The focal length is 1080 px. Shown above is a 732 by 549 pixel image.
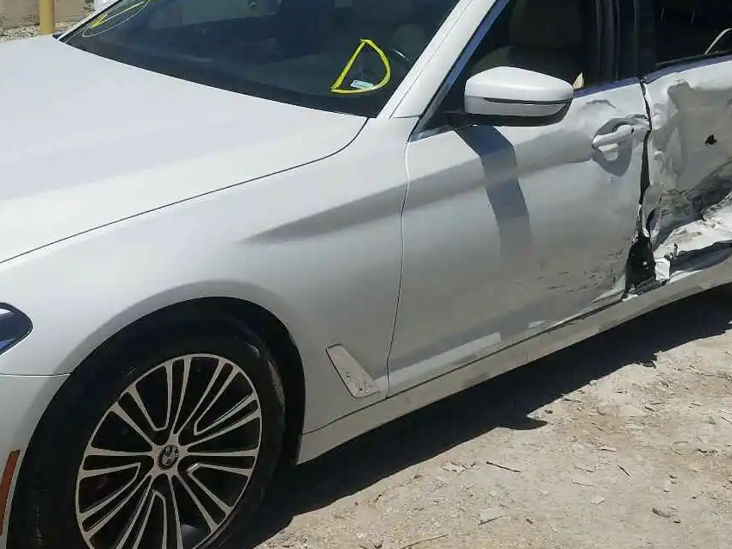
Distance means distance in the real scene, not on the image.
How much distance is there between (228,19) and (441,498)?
1760 millimetres

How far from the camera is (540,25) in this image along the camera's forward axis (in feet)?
11.9

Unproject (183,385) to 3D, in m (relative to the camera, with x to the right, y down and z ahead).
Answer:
(-0.44, 0.27, 2.63)

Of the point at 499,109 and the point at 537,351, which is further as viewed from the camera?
the point at 537,351

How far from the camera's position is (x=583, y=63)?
3774 millimetres

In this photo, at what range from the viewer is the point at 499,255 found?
3348 millimetres

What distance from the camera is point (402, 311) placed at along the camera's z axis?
3096mm

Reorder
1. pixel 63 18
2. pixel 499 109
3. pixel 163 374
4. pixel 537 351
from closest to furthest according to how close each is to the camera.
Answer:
pixel 163 374 < pixel 499 109 < pixel 537 351 < pixel 63 18

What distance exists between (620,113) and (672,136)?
37 centimetres

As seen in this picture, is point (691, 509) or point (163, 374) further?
point (691, 509)

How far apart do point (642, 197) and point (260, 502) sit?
5.73 ft

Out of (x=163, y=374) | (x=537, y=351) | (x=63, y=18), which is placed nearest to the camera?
(x=163, y=374)

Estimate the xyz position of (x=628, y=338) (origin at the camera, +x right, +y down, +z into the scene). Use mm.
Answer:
(1100, 262, 4759)

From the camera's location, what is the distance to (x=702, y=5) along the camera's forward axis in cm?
433

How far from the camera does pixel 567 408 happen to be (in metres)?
4.06

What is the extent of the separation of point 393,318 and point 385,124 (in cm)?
55

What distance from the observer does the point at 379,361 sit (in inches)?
122

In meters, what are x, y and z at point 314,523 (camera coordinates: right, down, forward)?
(-0.15, 0.72, 3.20)

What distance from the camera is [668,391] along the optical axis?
4.28m

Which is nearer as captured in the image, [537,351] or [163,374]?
[163,374]

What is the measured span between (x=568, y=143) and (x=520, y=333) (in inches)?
24.8

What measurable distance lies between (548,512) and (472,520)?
0.25 m

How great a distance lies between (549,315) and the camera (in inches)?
145
